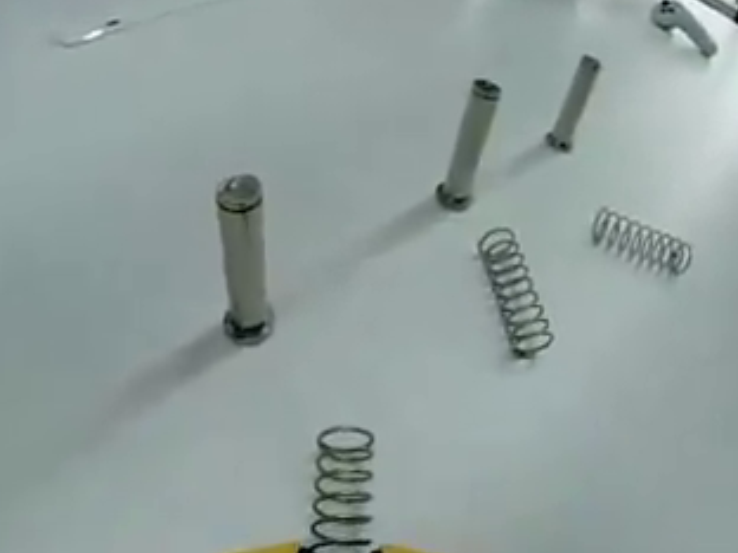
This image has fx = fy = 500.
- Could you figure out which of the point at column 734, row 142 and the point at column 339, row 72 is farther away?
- The point at column 734, row 142
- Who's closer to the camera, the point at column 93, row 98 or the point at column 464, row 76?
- The point at column 93, row 98
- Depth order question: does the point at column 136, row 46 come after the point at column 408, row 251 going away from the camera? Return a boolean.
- True
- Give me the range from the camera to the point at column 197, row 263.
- Roughly 7.0 in
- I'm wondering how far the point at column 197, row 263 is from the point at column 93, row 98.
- Roughly 6.4 in
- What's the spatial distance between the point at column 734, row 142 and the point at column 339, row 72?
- Roughly 14.1 in
